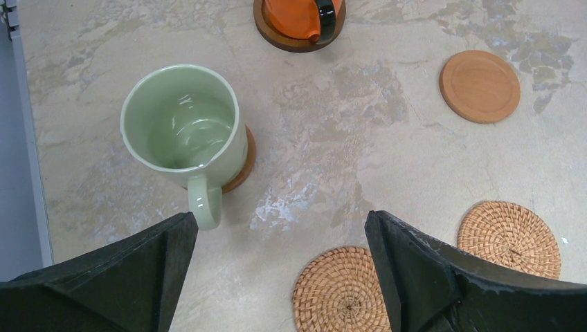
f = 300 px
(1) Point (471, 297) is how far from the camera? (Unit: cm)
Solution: ~6.6 cm
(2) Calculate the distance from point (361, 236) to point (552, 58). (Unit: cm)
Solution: ~31.7 cm
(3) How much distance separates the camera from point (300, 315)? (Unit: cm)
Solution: ~26.8 cm
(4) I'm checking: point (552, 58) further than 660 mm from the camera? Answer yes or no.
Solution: no
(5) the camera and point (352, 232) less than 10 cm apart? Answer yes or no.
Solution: no
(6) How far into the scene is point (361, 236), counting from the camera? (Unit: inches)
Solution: ~11.5 in
